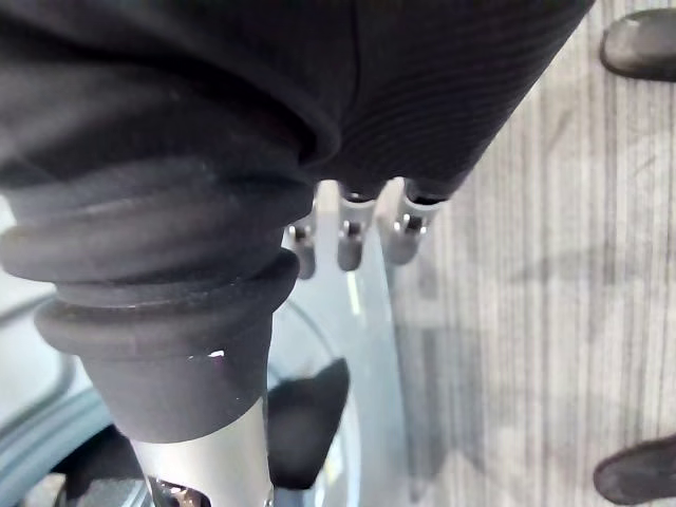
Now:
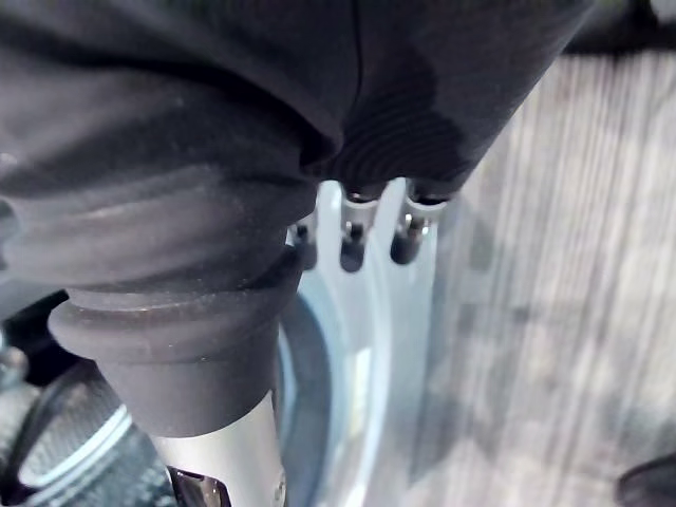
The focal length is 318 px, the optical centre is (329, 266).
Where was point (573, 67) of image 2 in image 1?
hidden
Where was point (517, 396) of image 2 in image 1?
[488, 407]
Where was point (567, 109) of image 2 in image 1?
hidden
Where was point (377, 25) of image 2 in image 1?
on the gripper
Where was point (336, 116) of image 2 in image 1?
on the gripper
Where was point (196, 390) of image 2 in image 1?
on the gripper
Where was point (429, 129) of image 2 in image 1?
on the gripper
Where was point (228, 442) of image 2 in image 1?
on the gripper
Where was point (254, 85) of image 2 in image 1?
on the gripper
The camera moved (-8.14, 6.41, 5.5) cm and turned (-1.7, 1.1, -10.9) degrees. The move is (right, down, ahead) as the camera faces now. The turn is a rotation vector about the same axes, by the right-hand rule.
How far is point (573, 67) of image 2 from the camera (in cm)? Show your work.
Match in image 1: hidden, so can't triangulate
Depth by eye ≈ 41.1 cm
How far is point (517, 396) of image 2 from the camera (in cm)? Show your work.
Match in image 1: (488, 407)
Lens distortion: small
Corrected for the turn = (488, 407) rotated by (1.7, -1.1, 10.9) degrees = (450, 421)
Shift in x = 450 - 517 = -67 px
Pixels from centre = 450 - 329 = 121 px
Depth = (focal length × move right - pixels from centre × move ahead) / shift = (318 × (-8.14) - 121 × 5.5) / (-67) = (-2588.52 - 665.5) / (-67) = -3254.02 / (-67) = 48.6 cm
